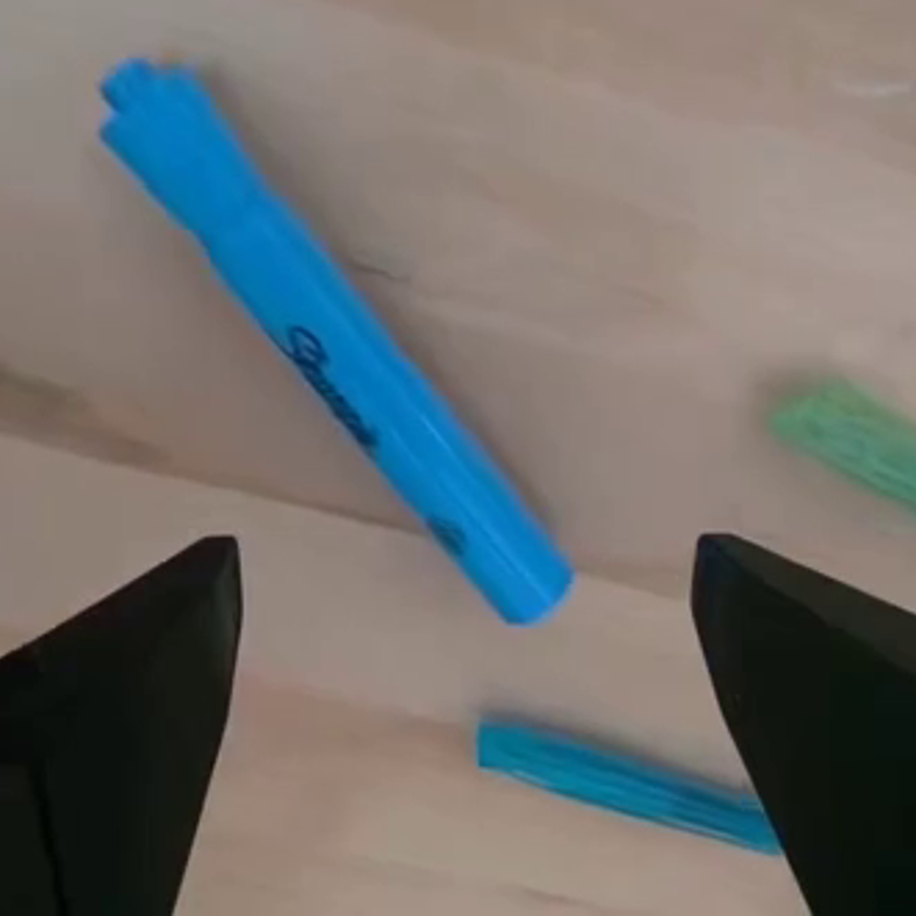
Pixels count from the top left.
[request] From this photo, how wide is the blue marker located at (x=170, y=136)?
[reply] about 1.5 cm
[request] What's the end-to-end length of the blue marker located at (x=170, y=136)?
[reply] about 12.1 cm
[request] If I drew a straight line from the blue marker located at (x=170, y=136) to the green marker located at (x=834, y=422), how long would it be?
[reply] about 13.4 cm
